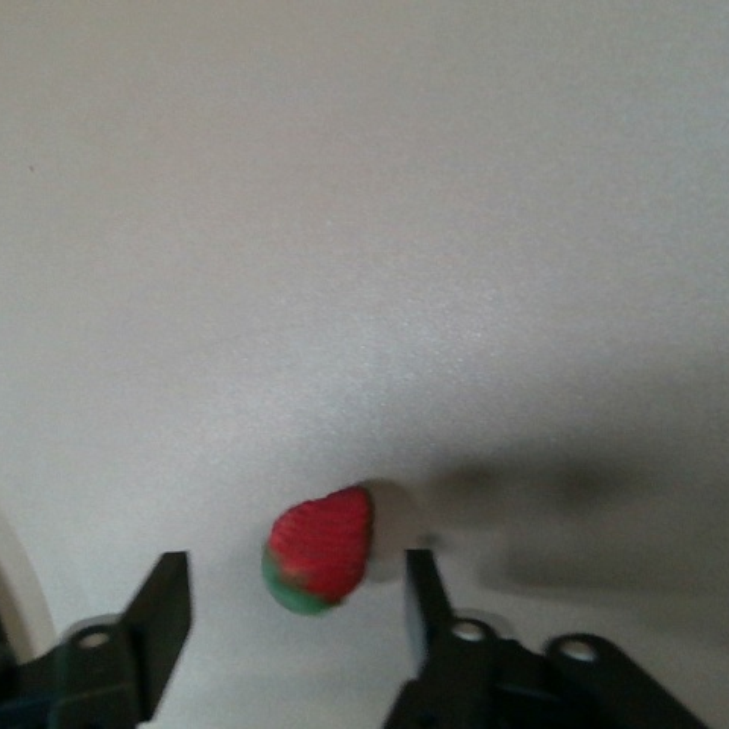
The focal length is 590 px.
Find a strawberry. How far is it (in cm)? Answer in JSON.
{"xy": [318, 547], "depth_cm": 15.4}
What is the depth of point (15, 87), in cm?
24.9
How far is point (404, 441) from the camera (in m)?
0.17
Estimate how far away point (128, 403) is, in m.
0.24
